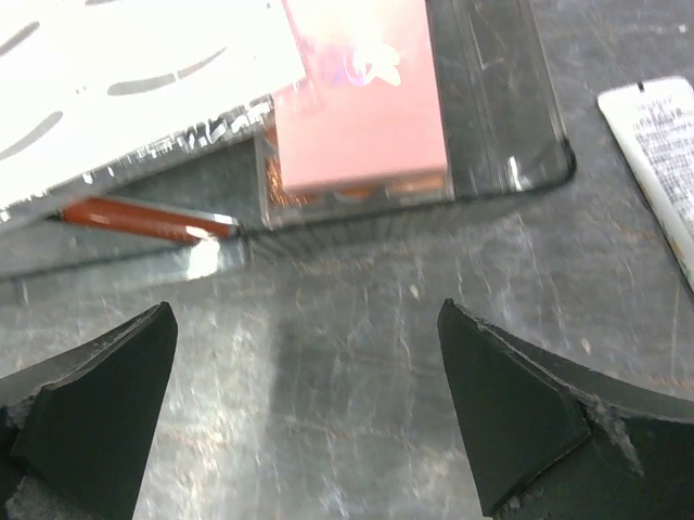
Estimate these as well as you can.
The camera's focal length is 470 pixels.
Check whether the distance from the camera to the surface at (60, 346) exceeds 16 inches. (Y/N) N
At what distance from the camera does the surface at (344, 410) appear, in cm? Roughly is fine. Around 20 centimetres.
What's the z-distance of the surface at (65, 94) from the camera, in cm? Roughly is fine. Roughly 16 centimetres.
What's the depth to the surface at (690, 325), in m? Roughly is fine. It's roughly 0.20 metres from the lens.
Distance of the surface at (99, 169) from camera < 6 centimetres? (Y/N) N
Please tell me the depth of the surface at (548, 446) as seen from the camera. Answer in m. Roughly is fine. Roughly 0.09 metres from the viewpoint.
